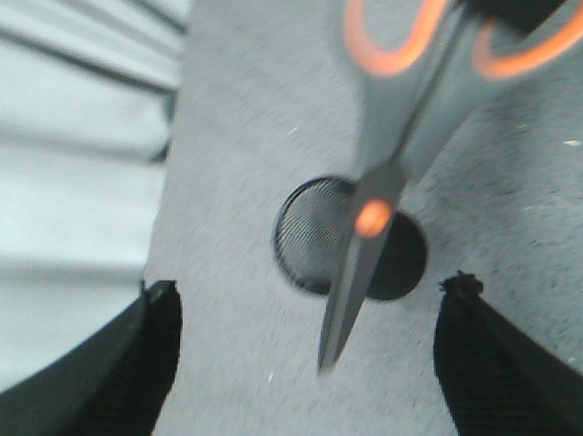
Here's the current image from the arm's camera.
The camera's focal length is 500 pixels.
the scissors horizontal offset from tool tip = 1.5 inches to the right.
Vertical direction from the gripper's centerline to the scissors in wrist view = Up.
